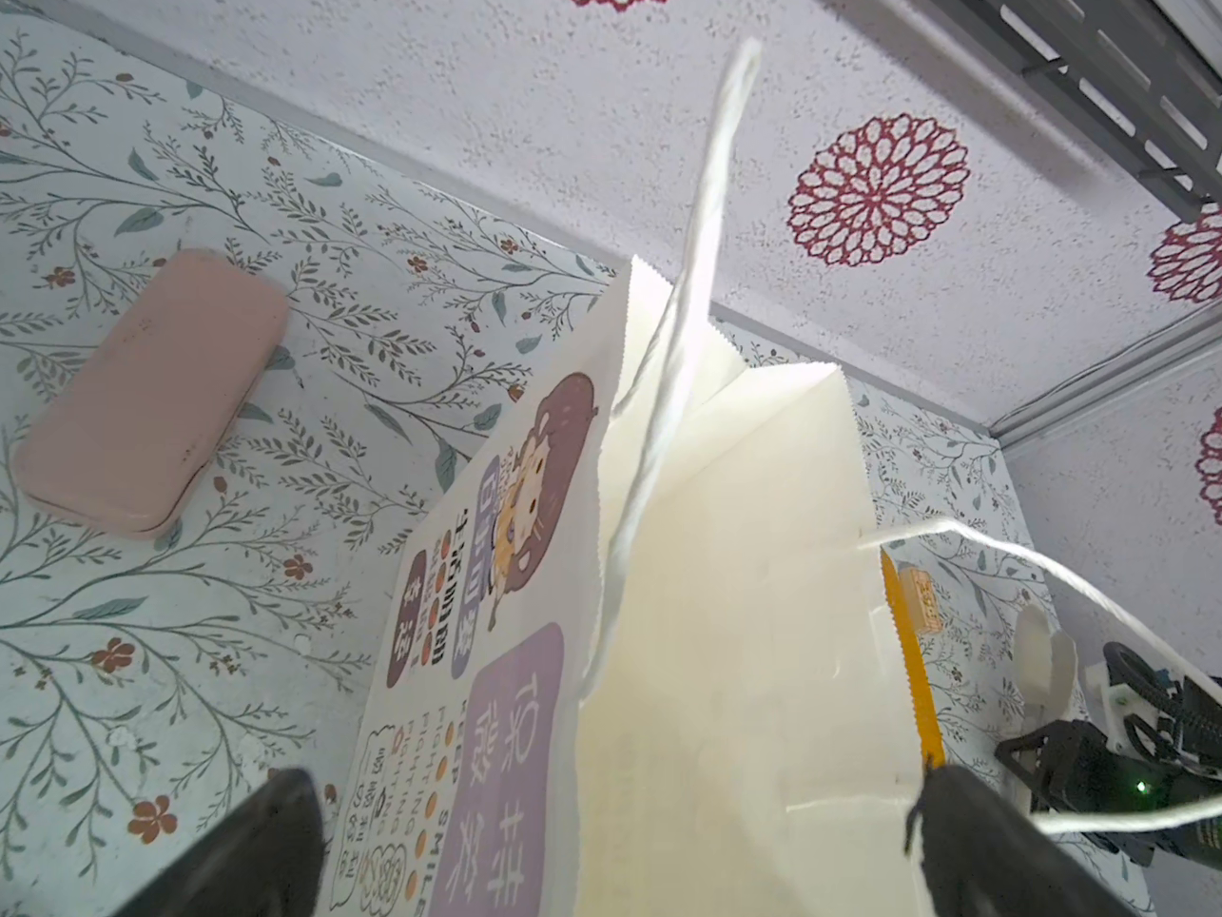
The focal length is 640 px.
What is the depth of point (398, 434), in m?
0.445
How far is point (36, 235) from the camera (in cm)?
38.2
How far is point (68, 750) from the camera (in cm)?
29.4
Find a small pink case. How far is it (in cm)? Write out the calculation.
Location: (115, 454)
Endpoints: (75, 520), (227, 261)
Span in pixels = sqrt((227 - 75)^2 + (520 - 261)^2) = 300 px
True span: about 16.5 cm
Depth = focal length * true span / span in pixels = 640 * 16.5 / 300 = 35.2 cm
